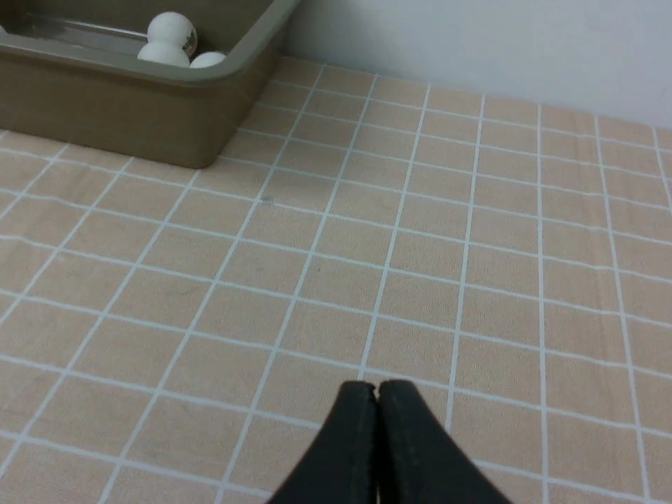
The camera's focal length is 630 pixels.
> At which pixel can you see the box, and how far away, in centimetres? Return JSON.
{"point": [69, 112], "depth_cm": 42.4}
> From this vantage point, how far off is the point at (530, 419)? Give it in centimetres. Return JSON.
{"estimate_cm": 31.7}
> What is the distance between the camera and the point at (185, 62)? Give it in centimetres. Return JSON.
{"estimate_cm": 49.5}
